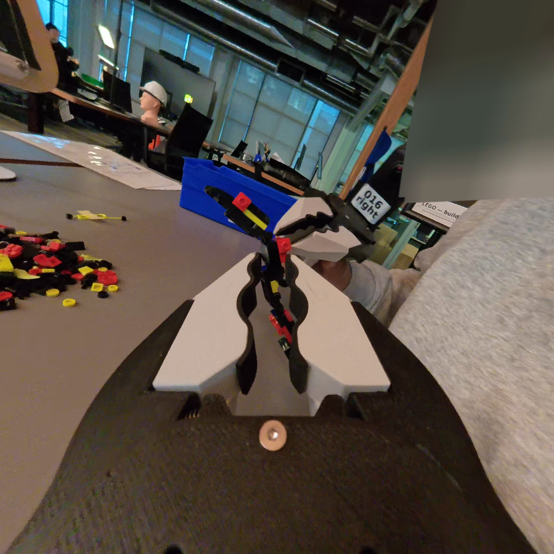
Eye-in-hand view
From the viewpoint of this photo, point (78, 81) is 184.9 cm away.
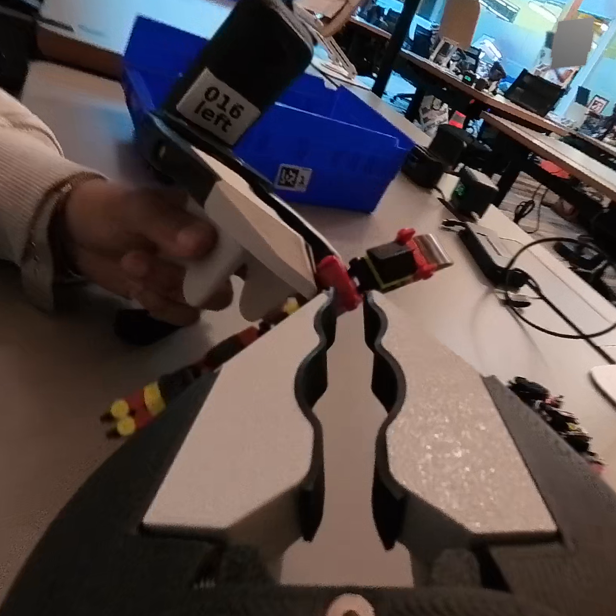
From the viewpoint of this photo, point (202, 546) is 6.2 cm away.
